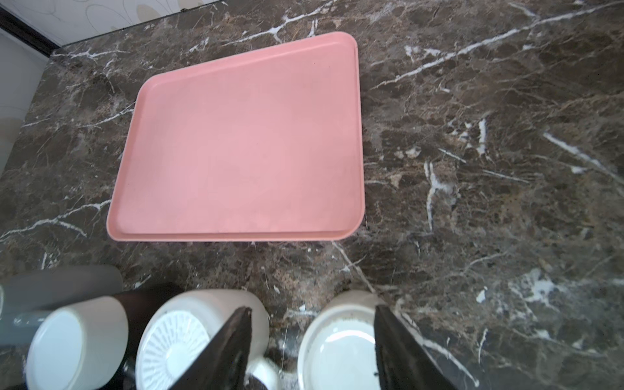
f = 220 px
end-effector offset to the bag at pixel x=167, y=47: no bag in this image
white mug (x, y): x=175, y=344
